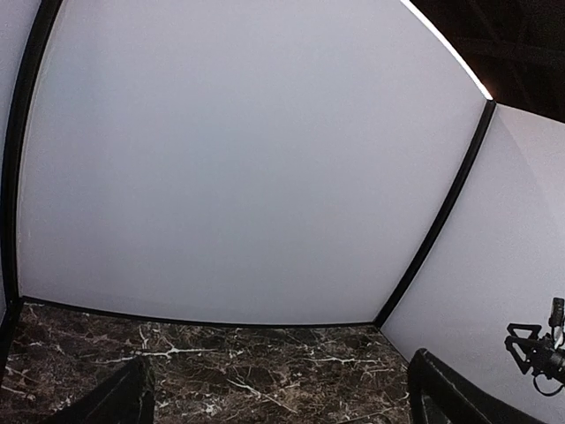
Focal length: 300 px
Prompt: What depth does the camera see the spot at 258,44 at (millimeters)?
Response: 512

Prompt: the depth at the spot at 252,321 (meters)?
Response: 0.821

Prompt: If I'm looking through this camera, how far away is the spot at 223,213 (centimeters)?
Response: 64.2

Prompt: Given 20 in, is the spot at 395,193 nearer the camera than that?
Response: No

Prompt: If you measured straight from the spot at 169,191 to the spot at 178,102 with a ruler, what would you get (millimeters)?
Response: 173

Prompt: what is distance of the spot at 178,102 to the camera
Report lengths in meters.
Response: 0.507

